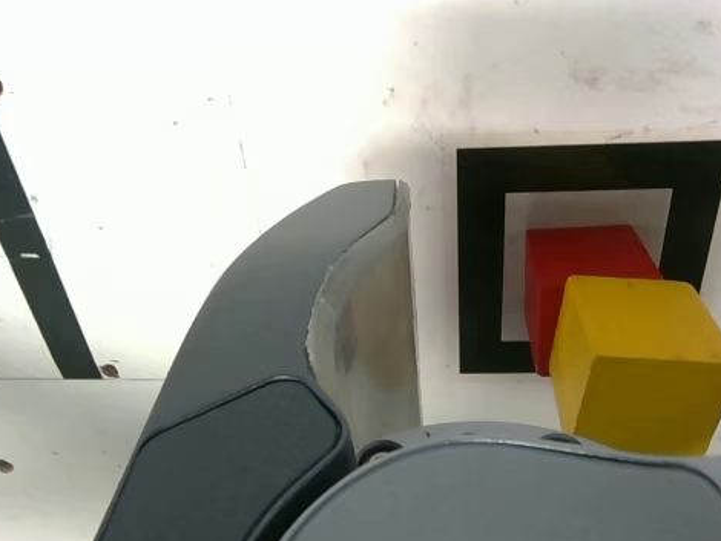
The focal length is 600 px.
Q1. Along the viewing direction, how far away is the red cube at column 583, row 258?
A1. approx. 8.1 in

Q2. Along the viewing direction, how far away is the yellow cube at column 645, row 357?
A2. approx. 6.2 in

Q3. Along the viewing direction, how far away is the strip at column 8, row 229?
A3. approx. 10.0 in

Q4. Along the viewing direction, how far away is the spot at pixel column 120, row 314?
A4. approx. 10.7 in

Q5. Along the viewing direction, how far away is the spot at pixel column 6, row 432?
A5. approx. 12.8 in

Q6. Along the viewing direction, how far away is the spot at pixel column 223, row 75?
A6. approx. 8.2 in

